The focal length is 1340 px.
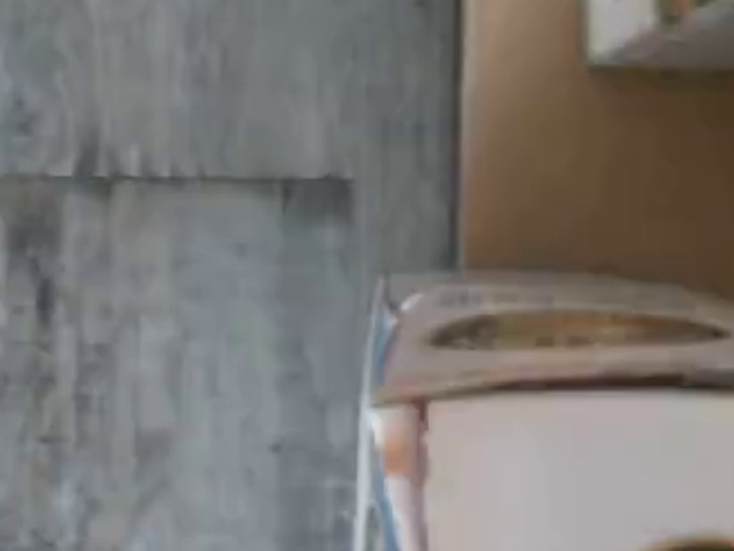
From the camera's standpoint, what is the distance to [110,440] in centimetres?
40.7

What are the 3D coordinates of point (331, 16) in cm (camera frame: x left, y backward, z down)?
(1.1, -40.0, -7.8)

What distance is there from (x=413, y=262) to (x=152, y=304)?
79 mm

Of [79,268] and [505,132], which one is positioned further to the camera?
[79,268]

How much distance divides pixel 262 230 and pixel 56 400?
3.11 inches

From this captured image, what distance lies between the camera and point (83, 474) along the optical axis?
0.407 m

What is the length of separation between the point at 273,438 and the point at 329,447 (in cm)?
1.7

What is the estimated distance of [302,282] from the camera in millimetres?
404

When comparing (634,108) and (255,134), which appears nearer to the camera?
(634,108)

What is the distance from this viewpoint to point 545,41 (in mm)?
321

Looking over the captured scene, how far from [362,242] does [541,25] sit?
105 mm

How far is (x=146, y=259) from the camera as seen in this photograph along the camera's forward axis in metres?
0.404

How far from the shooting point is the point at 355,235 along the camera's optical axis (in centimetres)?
40.3

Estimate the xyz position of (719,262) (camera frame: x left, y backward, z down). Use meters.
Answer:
(-0.085, -0.323, -0.003)

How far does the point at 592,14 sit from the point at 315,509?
0.178 m

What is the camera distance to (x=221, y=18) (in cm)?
40.1

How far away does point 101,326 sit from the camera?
0.405m

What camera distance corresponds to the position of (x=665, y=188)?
323 millimetres

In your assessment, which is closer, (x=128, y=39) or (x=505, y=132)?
(x=505, y=132)

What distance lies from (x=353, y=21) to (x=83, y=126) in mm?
87

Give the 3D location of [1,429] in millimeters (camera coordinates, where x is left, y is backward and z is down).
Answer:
(109, -407, 45)
